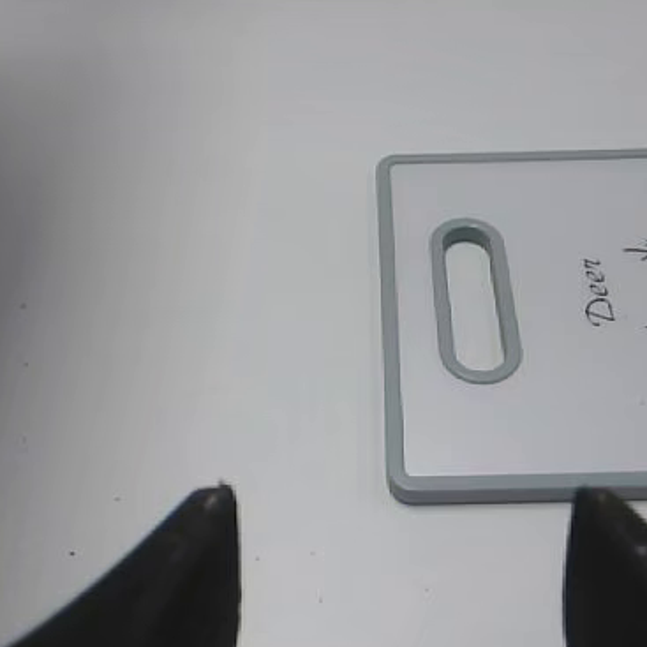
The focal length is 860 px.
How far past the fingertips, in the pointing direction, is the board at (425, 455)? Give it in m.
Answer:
0.241 m forward.
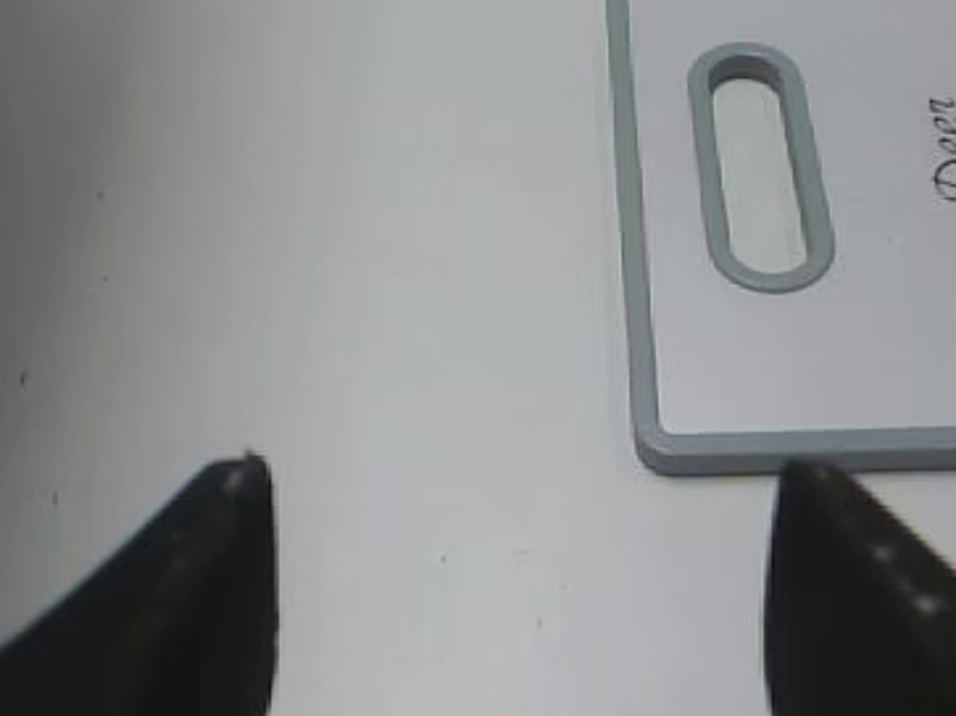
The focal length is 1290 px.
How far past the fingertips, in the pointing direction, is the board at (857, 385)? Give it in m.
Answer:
0.240 m forward.
